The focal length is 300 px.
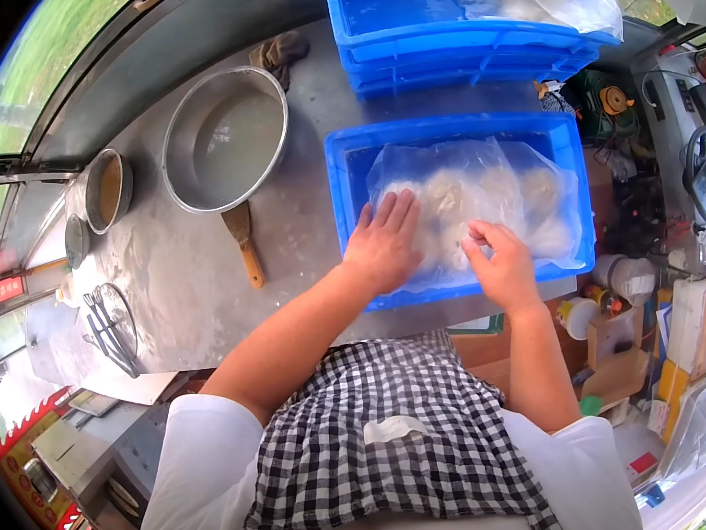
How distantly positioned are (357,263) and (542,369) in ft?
0.916

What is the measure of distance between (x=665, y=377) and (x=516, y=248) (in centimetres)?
139.1

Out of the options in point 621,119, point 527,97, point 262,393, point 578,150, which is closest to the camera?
point 262,393

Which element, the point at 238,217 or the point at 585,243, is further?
the point at 238,217

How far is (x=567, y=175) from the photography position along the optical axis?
0.409 metres

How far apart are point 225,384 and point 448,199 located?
41.9cm

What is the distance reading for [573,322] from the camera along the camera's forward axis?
1.138 m

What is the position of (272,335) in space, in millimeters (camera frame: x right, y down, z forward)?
(-91, 76, 315)

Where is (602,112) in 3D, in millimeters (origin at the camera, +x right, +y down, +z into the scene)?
(981, -657, 761)

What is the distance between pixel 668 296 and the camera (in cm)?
82.2

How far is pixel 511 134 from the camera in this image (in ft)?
1.512

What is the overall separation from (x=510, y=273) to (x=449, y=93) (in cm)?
36.2

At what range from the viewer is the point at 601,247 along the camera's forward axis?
1241 mm

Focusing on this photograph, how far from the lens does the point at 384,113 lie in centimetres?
49.2

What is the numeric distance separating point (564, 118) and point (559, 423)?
499mm

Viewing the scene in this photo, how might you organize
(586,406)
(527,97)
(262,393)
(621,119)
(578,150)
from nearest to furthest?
(262,393) → (578,150) → (527,97) → (621,119) → (586,406)

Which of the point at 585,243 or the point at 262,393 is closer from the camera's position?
the point at 262,393

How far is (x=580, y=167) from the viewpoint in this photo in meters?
0.379

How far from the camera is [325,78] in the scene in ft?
1.638

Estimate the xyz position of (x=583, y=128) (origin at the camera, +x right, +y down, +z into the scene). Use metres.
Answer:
(0.987, -0.629, 0.904)

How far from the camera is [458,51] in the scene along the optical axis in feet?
1.046

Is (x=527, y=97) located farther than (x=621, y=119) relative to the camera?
No

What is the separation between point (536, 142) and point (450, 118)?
0.723 feet
